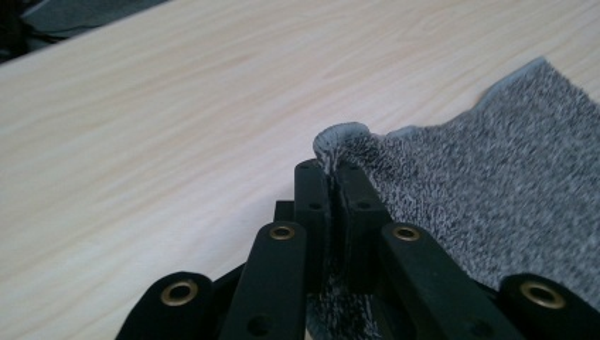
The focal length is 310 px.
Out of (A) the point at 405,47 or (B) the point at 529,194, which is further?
(A) the point at 405,47

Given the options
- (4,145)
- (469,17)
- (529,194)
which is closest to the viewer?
(529,194)

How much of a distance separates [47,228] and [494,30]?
35.9 cm

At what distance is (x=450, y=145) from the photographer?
198 mm

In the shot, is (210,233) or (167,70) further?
(167,70)

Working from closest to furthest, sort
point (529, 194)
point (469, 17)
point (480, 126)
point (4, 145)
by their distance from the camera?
point (529, 194) → point (480, 126) → point (4, 145) → point (469, 17)

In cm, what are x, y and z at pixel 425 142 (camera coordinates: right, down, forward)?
(8.1, -1.8, 19.8)

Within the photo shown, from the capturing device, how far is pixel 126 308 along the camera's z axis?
0.17 meters

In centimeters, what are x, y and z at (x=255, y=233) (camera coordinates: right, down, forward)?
(-2.7, 3.7, 18.2)

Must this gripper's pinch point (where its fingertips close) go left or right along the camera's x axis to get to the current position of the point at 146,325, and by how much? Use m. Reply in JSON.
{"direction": "left", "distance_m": 0.036}

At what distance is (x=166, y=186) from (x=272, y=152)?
7.3 centimetres

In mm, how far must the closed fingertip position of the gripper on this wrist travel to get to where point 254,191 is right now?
91

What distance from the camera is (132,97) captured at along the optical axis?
24.2 centimetres

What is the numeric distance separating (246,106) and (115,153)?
0.10 metres

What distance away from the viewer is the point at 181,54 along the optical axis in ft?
0.86

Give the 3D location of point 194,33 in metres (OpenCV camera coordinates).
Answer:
(-0.095, -0.123, 0.275)

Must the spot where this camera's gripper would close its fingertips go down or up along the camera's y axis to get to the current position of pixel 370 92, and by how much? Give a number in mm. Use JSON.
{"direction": "up", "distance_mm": 65}

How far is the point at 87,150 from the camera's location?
22.0 centimetres

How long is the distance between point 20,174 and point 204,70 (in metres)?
0.15

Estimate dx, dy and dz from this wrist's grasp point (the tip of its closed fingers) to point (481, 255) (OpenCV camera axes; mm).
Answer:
(88, 39, 51)

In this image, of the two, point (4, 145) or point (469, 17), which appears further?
point (469, 17)

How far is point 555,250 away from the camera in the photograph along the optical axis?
0.541 ft

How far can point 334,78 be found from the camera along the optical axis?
0.24 m

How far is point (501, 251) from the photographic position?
166mm

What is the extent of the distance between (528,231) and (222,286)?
0.584 ft

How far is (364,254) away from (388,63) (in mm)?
200

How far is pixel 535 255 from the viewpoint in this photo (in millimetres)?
164
